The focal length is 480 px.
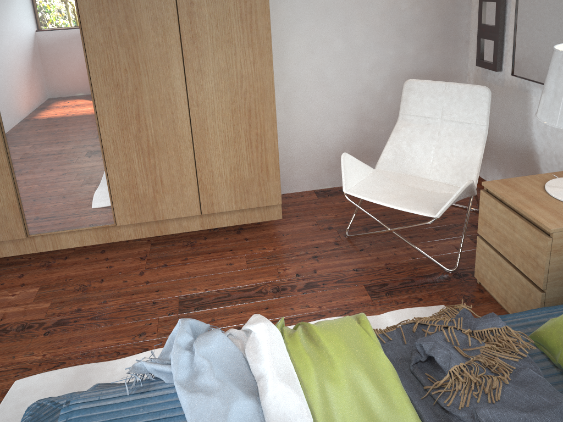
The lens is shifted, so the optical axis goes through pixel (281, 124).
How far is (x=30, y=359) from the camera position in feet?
6.37

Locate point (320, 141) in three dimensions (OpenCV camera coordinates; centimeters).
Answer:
(26, 12, 322)

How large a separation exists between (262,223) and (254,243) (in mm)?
219

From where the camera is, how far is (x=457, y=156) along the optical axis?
2.62 m

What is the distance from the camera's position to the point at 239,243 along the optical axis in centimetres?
270

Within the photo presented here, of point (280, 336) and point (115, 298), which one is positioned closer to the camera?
point (280, 336)

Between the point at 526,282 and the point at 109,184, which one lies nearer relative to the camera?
the point at 526,282

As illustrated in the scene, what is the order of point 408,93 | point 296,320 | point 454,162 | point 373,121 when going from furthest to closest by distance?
point 373,121, point 408,93, point 454,162, point 296,320

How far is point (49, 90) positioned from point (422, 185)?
1985 millimetres

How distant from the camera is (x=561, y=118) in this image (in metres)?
1.76

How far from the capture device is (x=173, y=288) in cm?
233

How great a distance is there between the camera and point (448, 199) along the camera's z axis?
241cm

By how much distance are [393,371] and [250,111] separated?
1.44 m

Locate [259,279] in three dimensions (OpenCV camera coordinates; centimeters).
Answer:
(-11, 77, 237)

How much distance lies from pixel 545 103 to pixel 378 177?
3.52 ft

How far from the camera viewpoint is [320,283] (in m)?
2.31

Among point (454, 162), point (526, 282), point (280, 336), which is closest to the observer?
point (280, 336)

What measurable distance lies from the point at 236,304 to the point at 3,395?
94 cm

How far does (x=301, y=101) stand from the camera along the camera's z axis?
10.2ft

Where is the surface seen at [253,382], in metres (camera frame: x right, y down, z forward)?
(-0.08, 0.72, 1.34)

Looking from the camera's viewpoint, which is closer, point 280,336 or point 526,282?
point 280,336

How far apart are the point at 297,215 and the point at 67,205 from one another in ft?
4.30

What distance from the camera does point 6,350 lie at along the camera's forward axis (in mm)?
1997
